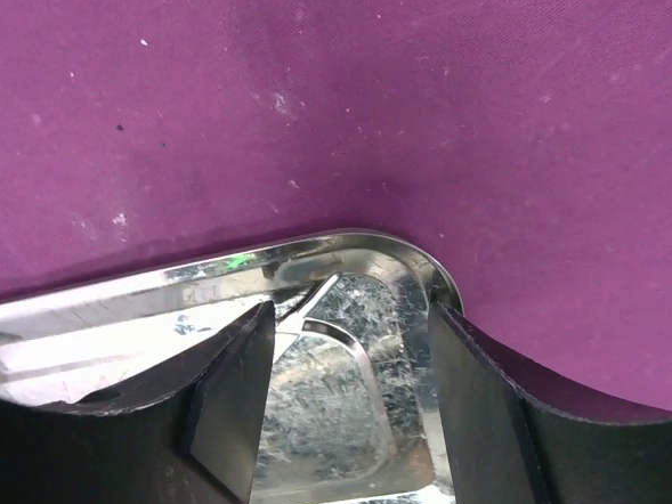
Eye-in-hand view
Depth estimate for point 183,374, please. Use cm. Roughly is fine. Looking through the camera, point 183,374 is about 9 centimeters away.
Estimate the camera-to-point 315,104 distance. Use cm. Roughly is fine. The depth of point 315,104 is 12 centimeters.
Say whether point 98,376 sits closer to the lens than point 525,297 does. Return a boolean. false
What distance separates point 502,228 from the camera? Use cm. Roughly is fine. The z-distance from the camera to point 502,228 is 14 centimeters.
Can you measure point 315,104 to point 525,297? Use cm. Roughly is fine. From point 315,104 to point 525,297 it is 9 centimeters.
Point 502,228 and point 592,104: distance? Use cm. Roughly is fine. The distance from point 502,228 to point 592,104 is 4 centimeters.
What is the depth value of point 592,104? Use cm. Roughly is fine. From the lens, point 592,104 is about 12 centimeters away.
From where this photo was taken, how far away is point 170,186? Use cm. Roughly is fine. Point 170,186 has a depth from the camera of 14 centimeters.
